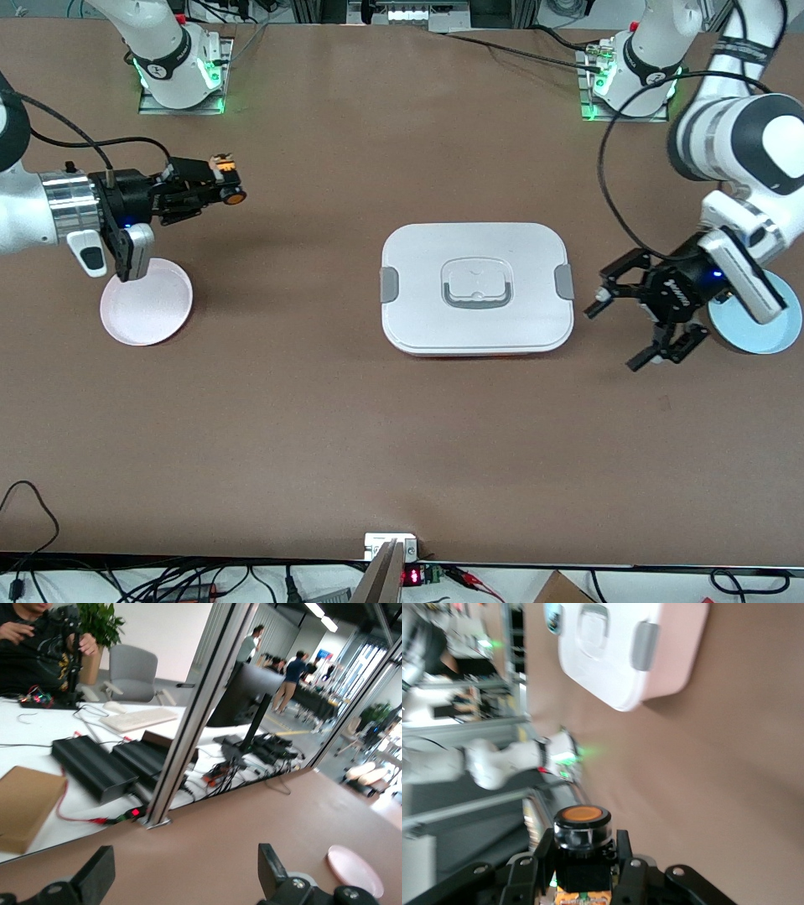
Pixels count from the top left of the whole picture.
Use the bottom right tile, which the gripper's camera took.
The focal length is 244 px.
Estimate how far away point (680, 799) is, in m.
0.551
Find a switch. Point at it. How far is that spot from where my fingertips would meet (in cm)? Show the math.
Where the fingertips would meet: at (588, 843), depth ~ 16.4 cm
Switch: at (581, 833), depth ~ 12.8 cm
Forward = object depth - fingertip depth = 12.8 - 16.4 = -3.6 cm
Right of the fingertips ~ -0.1 cm
Down from the fingertips ~ -1.8 cm
Distance = sqrt(forward**2 + right**2 + down**2) = sqrt((-3.6)**2 + (-0.1)**2 + (-1.8)**2) = 4.0 cm
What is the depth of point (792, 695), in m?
0.332
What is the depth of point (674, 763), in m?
0.549
